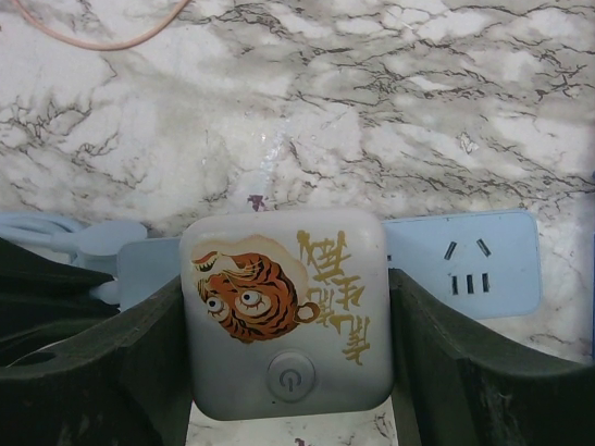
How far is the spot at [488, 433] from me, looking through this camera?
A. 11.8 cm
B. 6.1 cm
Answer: B. 6.1 cm
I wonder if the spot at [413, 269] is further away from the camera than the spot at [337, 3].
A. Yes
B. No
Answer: B. No
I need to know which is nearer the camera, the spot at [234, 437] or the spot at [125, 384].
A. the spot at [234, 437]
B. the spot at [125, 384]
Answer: B. the spot at [125, 384]
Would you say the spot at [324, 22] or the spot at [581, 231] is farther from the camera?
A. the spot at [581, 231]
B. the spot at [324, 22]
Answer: B. the spot at [324, 22]
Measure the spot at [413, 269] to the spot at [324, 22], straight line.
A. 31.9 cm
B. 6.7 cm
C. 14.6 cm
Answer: C. 14.6 cm
